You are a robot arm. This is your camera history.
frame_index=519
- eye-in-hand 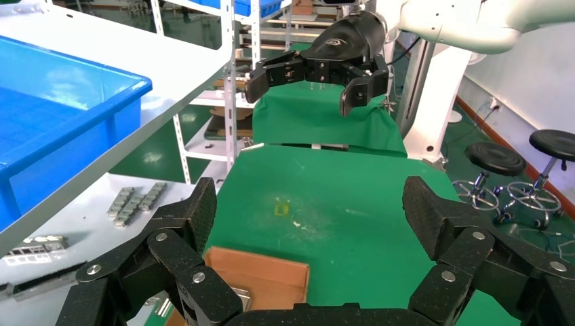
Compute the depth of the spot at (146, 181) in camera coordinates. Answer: 0.931 meters
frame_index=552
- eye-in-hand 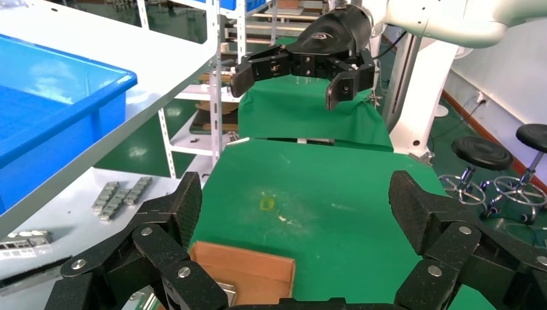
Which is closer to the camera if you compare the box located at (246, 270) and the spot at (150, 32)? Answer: the box located at (246, 270)
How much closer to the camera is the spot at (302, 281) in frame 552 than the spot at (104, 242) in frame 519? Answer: 0.204 meters
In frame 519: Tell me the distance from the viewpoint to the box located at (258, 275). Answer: 0.516 meters
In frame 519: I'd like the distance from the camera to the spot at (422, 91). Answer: 1.729 meters
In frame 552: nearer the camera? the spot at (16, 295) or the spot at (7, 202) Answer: the spot at (7, 202)
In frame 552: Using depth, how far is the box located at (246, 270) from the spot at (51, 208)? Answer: 0.620 meters
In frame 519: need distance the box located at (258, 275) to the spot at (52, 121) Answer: 0.378 meters
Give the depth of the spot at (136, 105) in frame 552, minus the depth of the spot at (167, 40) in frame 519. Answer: -0.234 meters
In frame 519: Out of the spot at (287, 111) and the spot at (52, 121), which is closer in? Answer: the spot at (52, 121)
